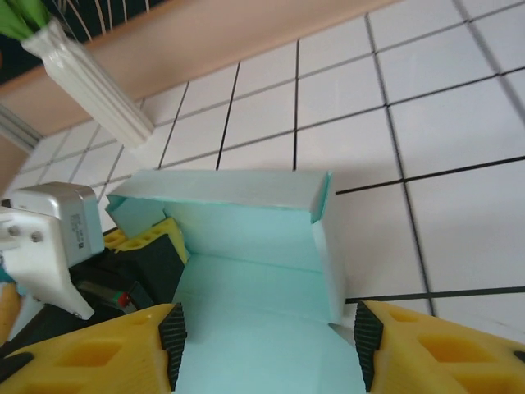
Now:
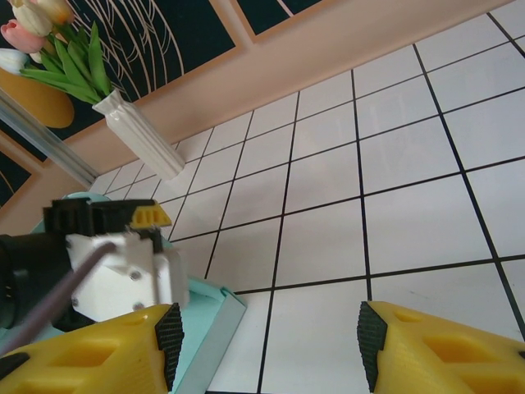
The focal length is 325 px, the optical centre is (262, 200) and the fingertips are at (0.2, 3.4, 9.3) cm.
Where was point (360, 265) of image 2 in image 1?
[415, 279]
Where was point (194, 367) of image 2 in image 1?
out of view
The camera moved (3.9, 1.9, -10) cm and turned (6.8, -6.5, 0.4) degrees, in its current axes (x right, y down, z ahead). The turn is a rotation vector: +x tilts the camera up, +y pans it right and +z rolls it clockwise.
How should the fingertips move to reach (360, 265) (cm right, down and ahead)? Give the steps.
Same point in image 1: (415, 279)
Lens distortion: small
Corrected for the turn = (415, 279) rotated by (-6.8, 6.5, -0.4) degrees = (471, 327)
Parallax in x = 471 − 360 = 111 px
Pixels from centre = 471 − 262 = 209 px
Depth = (focal length × move right − pixels from centre × move ahead) ÷ parallax = (325 × 3.9 − 209 × (-10)) ÷ 111 = (1267.5 − (-2090)) ÷ 111 = 3357.5 ÷ 111 = 30.2 cm
Right of the camera = (x − centre x) × depth ÷ focal length = (360 − 262) × 30.2 ÷ 325 = 9.1 cm
Down from the camera = (y − centre y) × depth ÷ focal length = (265 − 200) × 30.2 ÷ 325 = 6.0 cm
Offset = (right, down, depth) − fingertips = (9.1, 6.0, 30.2) − (0.2, 3.4, 9.3) = (8.9, 2.6, 20.9) cm
Is that point where the fingertips would close? no
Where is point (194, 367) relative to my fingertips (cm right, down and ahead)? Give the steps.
Same point in image 1: out of view, so can't triangulate
Depth by eye ≈ 28.7 cm
Right of the camera ≈ -6.0 cm
Down from the camera ≈ 14.9 cm
Offset = (right, down, depth) − fingertips = (-6.0, 14.9, 28.7) − (0.2, 3.4, 9.3) = (-6.2, 11.5, 19.4) cm
Is that point where the fingertips would close? no
